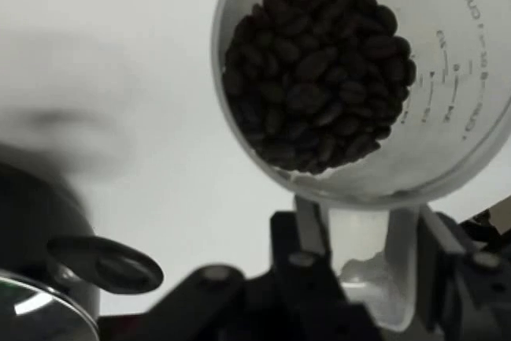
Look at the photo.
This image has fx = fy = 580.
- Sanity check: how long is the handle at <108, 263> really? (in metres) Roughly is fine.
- 0.08 m
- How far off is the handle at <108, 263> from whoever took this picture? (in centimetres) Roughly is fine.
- 38 cm
